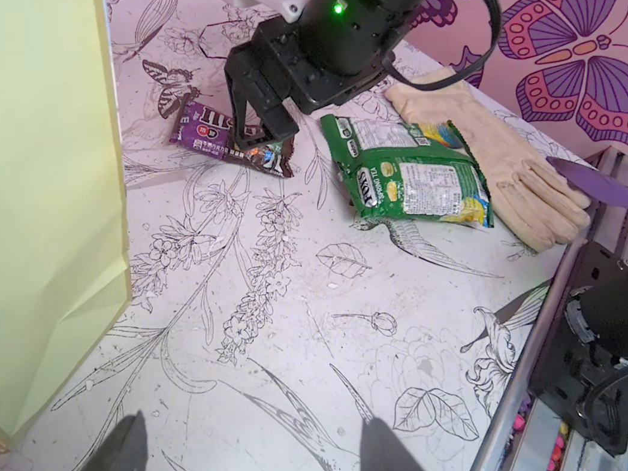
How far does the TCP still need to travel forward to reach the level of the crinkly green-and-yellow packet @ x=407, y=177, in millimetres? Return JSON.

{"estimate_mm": 294}

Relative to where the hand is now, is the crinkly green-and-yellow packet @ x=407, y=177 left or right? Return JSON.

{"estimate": "right"}

